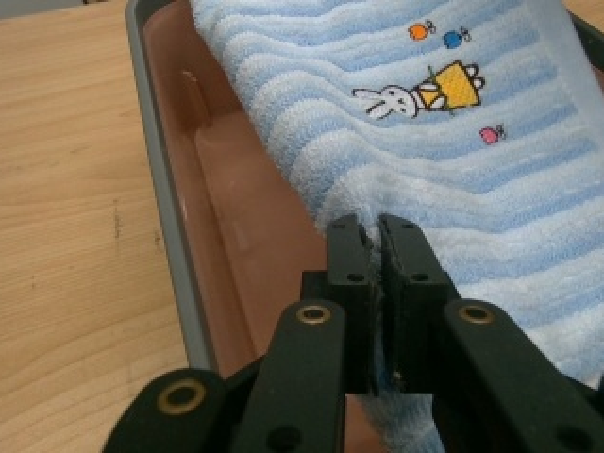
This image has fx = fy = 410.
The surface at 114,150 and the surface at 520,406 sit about 0.281 meters from each other.
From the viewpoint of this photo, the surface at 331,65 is 0.177 meters away.
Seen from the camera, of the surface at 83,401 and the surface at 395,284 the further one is the surface at 83,401.
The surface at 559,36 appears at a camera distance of 0.165 meters.
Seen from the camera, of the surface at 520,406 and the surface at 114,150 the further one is the surface at 114,150.
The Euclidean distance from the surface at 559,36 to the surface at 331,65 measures 0.097 meters.
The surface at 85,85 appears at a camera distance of 0.320 meters.
